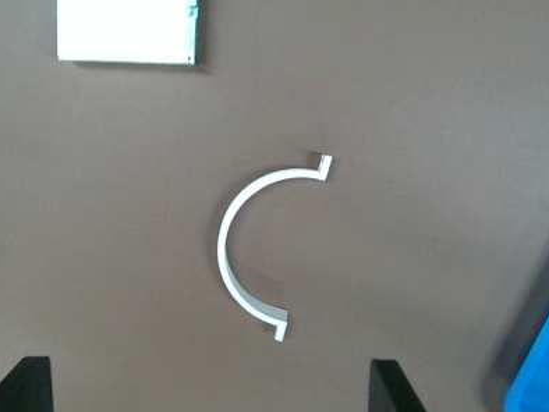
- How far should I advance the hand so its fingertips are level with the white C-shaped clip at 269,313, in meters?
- 0.394m.
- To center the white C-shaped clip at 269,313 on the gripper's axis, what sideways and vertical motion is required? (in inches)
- 1.4in right and 4.3in down.
